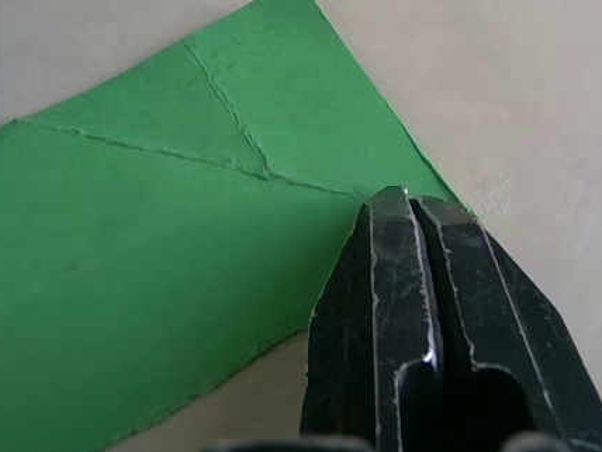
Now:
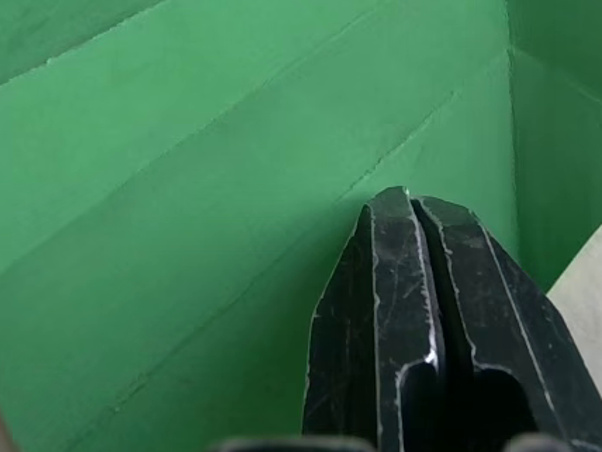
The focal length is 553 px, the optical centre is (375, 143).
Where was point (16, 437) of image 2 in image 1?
out of view
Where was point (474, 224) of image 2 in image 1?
on the gripper
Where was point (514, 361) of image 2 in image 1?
on the gripper
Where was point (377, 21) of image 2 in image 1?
hidden
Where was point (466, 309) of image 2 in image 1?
on the gripper
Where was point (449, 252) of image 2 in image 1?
on the gripper
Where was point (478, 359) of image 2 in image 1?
on the gripper
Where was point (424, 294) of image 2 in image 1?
on the gripper
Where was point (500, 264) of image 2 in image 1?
on the gripper
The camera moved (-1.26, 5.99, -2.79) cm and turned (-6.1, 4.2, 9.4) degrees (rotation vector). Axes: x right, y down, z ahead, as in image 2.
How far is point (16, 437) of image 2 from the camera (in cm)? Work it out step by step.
Same point in image 1: out of view, so can't triangulate
Depth ≈ 8.3 cm
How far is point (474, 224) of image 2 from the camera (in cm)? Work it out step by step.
Same point in image 1: it moves with the camera, so can't triangulate
Depth ≈ 8.2 cm
